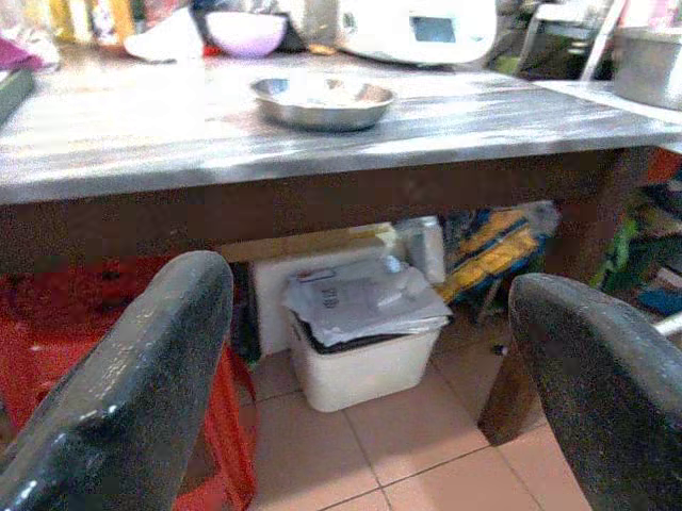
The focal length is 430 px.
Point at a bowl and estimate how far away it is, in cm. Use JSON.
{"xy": [261, 39], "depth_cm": 76.2}
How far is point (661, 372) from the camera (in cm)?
6.1
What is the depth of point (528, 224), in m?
0.94
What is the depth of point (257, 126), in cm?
43.2
